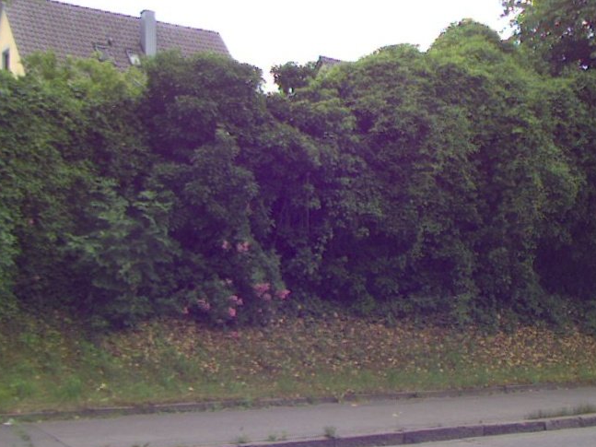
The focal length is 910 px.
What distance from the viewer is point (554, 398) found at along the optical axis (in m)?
13.2

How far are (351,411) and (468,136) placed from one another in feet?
23.1

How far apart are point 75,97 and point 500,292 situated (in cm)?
886

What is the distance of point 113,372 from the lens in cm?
1236

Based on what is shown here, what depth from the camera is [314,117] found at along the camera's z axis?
15.1 m

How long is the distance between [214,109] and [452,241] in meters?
5.14

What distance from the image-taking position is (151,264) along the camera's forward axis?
1435cm

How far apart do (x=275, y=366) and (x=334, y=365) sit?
96 centimetres

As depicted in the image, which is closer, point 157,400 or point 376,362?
point 157,400

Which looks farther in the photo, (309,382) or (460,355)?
(460,355)

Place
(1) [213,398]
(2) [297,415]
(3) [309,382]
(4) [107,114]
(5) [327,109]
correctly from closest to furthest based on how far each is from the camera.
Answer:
1. (2) [297,415]
2. (1) [213,398]
3. (3) [309,382]
4. (4) [107,114]
5. (5) [327,109]

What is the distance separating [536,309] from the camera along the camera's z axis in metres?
18.4

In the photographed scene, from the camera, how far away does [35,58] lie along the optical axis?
14475mm

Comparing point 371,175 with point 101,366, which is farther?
point 371,175

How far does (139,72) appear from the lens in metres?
14.6

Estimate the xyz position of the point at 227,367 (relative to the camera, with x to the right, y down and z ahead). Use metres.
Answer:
(-1.04, 2.06, 13.40)

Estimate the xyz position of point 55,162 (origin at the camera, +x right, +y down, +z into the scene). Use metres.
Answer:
(-3.58, -0.86, 13.49)

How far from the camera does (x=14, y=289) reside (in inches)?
533

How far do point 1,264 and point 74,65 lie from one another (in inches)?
145

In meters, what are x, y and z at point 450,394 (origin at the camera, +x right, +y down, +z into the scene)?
(2.27, 2.46, 13.38)

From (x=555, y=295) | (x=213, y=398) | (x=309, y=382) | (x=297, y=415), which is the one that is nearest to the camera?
(x=297, y=415)

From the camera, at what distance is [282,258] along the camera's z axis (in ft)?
51.7

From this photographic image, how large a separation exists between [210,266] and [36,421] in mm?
4861
